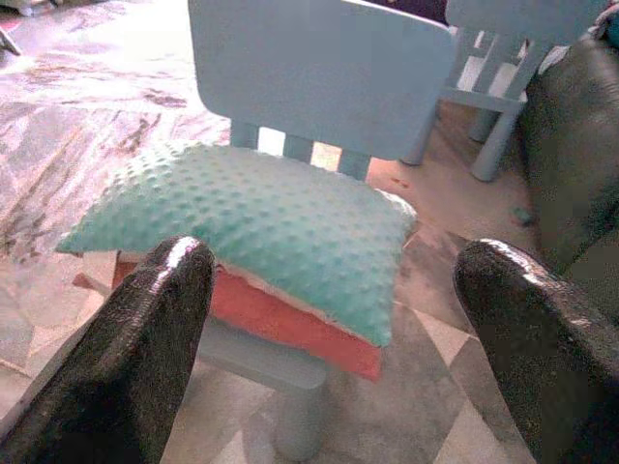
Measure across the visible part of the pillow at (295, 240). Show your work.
Actual size: about 36.9 cm
Opposite edges: (112, 186), (397, 271)
Size in the image = sqrt((397 - 112)^2 + (271 - 186)^2) = 297 px
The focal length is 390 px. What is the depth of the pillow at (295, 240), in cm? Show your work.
Depth = focal length * actual size / size in the image = 390 * 36.9 / 297 = 48.5 cm
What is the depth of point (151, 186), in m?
0.487
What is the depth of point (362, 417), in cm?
79.6
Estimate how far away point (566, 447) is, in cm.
6.6
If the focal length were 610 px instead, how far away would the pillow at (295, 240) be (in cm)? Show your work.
Depth = focal length * actual size / size in the image = 610 * 36.9 / 297 = 75.8 cm
